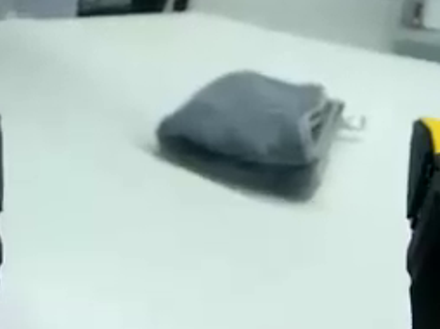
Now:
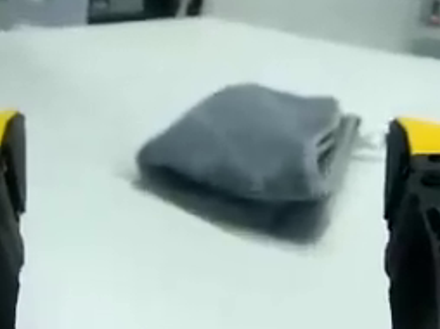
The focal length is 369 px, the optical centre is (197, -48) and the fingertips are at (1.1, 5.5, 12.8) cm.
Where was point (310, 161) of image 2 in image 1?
[303, 131]
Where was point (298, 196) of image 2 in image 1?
[295, 161]
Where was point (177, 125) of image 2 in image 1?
[189, 104]
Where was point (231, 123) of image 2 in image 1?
[235, 103]
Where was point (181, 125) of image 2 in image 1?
[192, 104]
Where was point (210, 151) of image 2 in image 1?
[219, 125]
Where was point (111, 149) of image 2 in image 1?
[124, 127]
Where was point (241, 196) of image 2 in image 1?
[248, 161]
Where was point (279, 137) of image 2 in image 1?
[276, 114]
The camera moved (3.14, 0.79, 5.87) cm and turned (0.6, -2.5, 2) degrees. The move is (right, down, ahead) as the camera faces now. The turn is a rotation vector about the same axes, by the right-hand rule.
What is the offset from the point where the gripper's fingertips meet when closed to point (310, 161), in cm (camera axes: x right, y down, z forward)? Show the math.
Same point in image 1: (303, 131)
Lens distortion: too large to triangulate
Depth by eye ≈ 22.8 cm
Right of the camera ≈ 8.2 cm
Down from the camera ≈ 15.2 cm
From the fingertips = (right, down, depth) - fingertips = (8.2, 15.2, 22.8) - (1.1, 5.5, 12.8) = (7.1, 9.7, 10.0) cm
Between the fingers? no
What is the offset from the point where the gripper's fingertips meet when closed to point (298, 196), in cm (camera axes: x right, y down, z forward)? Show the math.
Same point in image 1: (295, 161)
Lens distortion: too large to triangulate
Depth by eye ≈ 21.6 cm
Right of the camera ≈ 7.3 cm
Down from the camera ≈ 17.6 cm
From the fingertips = (right, down, depth) - fingertips = (7.3, 17.6, 21.6) - (1.1, 5.5, 12.8) = (6.2, 12.1, 8.8) cm
Between the fingers? no
